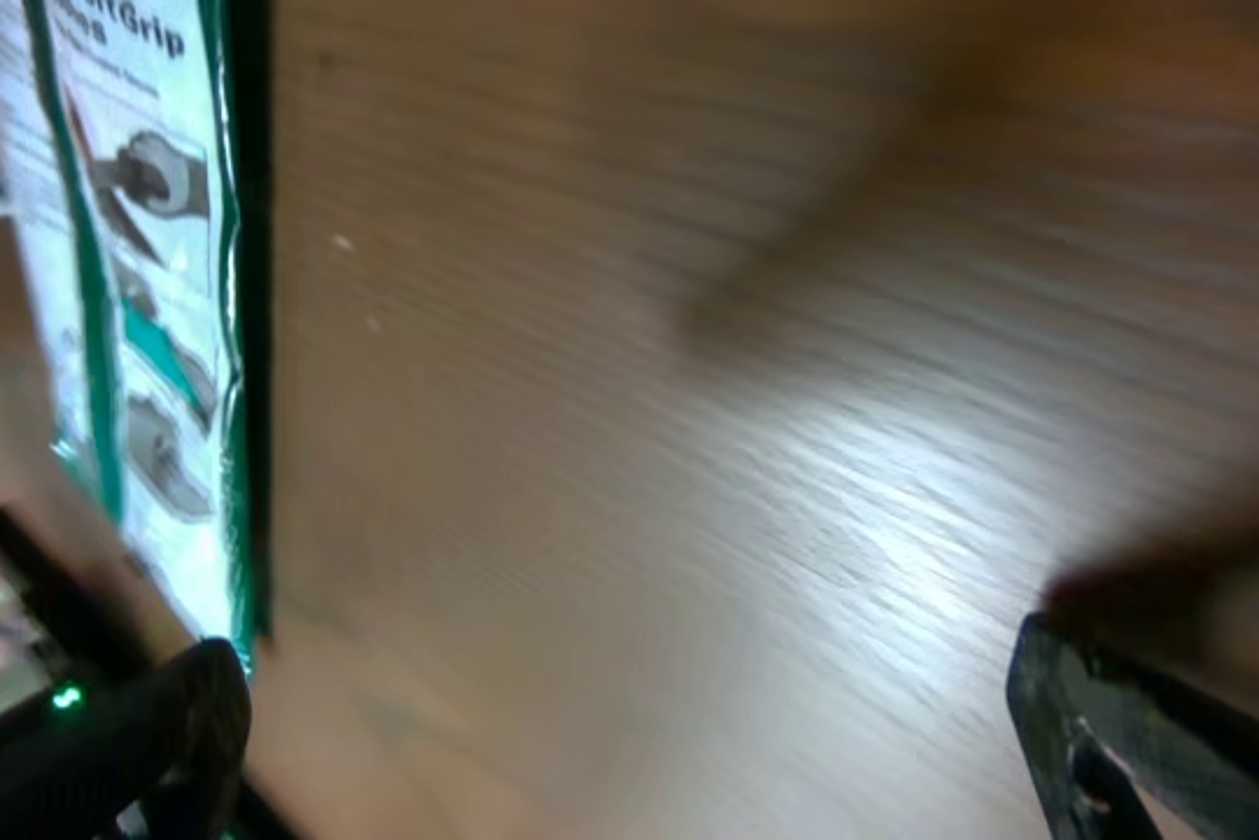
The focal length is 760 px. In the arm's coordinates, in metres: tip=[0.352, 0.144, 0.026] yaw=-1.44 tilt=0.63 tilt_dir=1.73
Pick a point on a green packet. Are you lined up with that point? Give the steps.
Green packet: at (108, 80)
Spot straight below the gripper: (752, 550)
Gap right in the picture: about -0.161 m
Gap up in the picture: about 0.068 m
Picture right, in the arm's axes = (cos(yaw), sin(yaw)) = (cos(-1.44), sin(-1.44)) = (0.130, -0.991)
Picture up, in the arm's axes = (-sin(yaw), cos(yaw)) = (0.991, 0.130)
Move = gap right * picture right + gap up * picture up = -0.161 * (0.130, -0.991) + 0.068 * (0.991, 0.130) = (0.046, 0.168) m
Goal = tip + move = (0.352, 0.144) + (0.046, 0.168) = (0.398, 0.312) m
Distance to move = sqrt(0.046^2 + 0.168^2) = 0.174 m
Lined up (within 0.02 m)? 0.174 >= 0.02, so no
